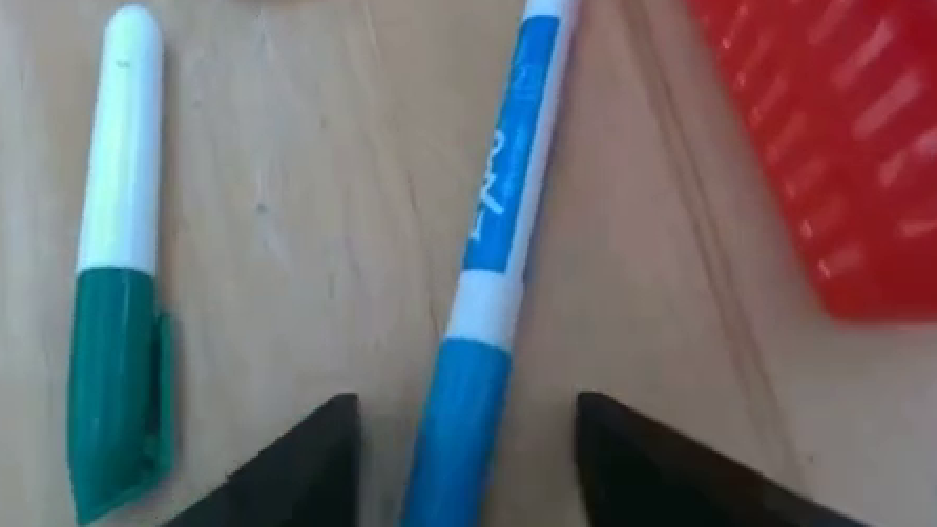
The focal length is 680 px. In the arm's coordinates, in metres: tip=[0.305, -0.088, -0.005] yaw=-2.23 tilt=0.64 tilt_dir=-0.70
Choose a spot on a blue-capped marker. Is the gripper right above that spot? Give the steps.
Blue-capped marker: at (482, 292)
Going straight down, the gripper lands at: (461, 417)
Gap right in the picture ≈ 0.003 m
Gap up in the picture ≈ 0.019 m
Picture right, in the arm's axes = (cos(yaw), sin(yaw)) = (cos(-2.23), sin(-2.23)) = (-0.612, -0.790)
Picture up, in the arm's axes = (-sin(yaw), cos(yaw)) = (0.790, -0.612)
Move = gap right × picture right + gap up × picture up = 0.003 × (-0.612, -0.790) + 0.019 × (0.790, -0.612) = (0.013, -0.014) m
New position = tip + move = (0.305, -0.088) + (0.013, -0.014) = (0.318, -0.102) m
Length of the move = √(0.013² + (-0.014)²) = 0.019 m
Lined up (within 0.02 m)? 0.019 < 0.02, so yes
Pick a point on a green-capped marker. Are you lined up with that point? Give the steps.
Green-capped marker: at (116, 376)
Going straight down, the gripper lands at: (461, 417)
Gap right in the picture ≈ -0.054 m
Gap up in the picture ≈ 0.005 m
Picture right, in the arm's axes = (cos(yaw), sin(yaw)) = (cos(-2.23), sin(-2.23)) = (-0.612, -0.790)
Picture up, in the arm's axes = (-sin(yaw), cos(yaw)) = (0.790, -0.612)
Move = gap right × picture right + gap up × picture up = -0.054 × (-0.612, -0.790) + 0.005 × (0.790, -0.612) = (0.037, 0.040) m
New position = tip + move = (0.305, -0.088) + (0.037, 0.040) = (0.342, -0.048) m
Length of the move = √(0.037² + 0.040²) = 0.054 m
Lined up (within 0.02 m)? 0.054 ≥ 0.02, so no
